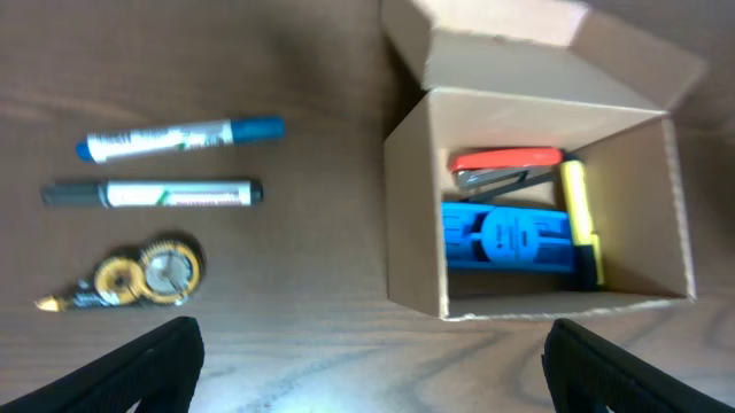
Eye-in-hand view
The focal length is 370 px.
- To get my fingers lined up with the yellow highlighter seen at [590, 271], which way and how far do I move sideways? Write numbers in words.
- eighteen centimetres to the right
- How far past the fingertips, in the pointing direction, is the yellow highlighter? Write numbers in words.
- eighteen centimetres
